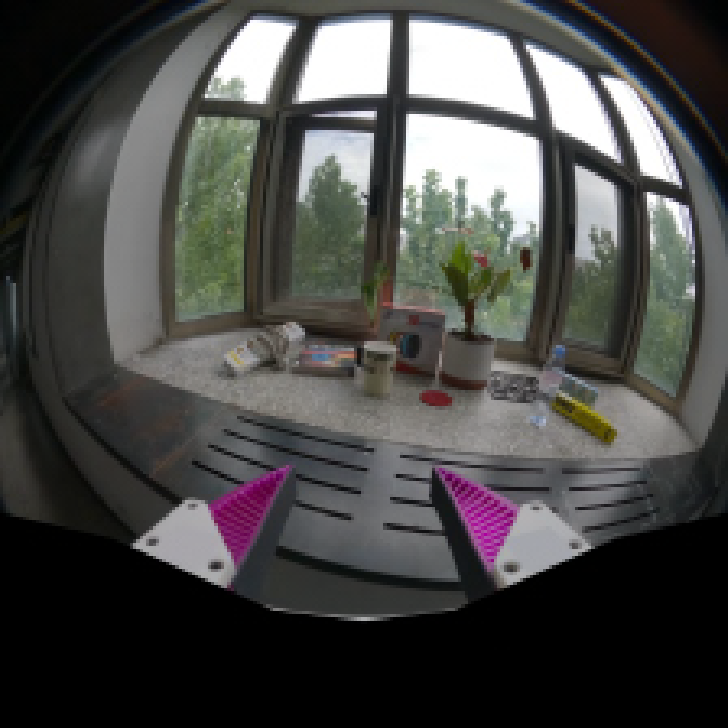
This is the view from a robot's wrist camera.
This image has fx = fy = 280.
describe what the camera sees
A fisheye view of a speckled windowsill holding a potted plant, boxes, a bottle and other small items, with trees outside the windows and two magenta gripper fingers in front.
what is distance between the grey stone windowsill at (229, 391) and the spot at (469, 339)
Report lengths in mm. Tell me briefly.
Straight line: 732 millimeters.
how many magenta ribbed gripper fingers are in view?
two
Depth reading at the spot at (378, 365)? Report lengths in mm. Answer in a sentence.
I'd say 726 millimeters.
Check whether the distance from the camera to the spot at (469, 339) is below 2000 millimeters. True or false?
true
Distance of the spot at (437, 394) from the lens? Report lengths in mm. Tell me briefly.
Maybe 791 millimeters.
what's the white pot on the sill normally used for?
holding a growing plant
